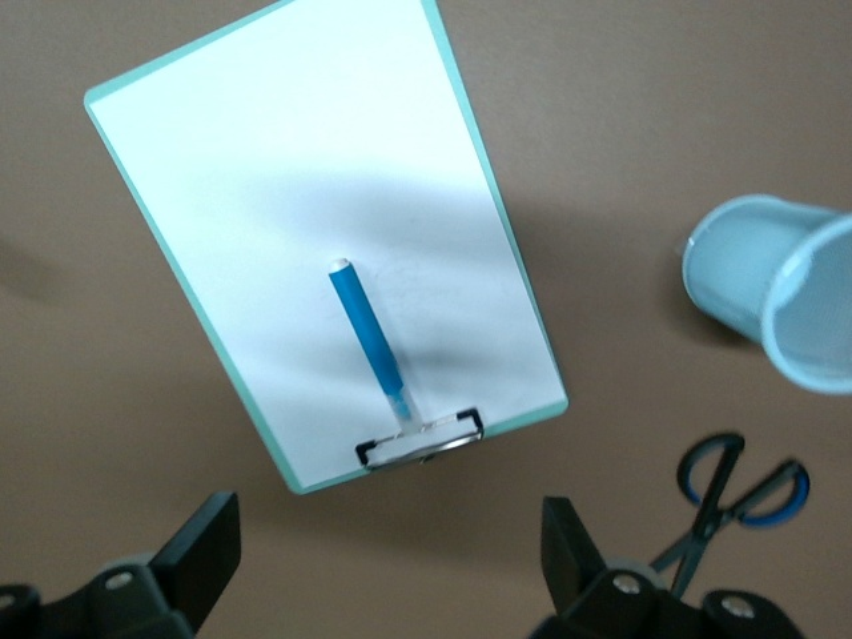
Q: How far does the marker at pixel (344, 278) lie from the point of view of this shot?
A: 33.5 centimeters
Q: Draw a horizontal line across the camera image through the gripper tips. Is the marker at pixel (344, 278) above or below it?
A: above
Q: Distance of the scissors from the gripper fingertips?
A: 33.3 centimeters
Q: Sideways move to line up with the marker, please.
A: left: 4.3 centimeters
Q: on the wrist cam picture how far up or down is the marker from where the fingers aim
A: up: 6.7 centimeters
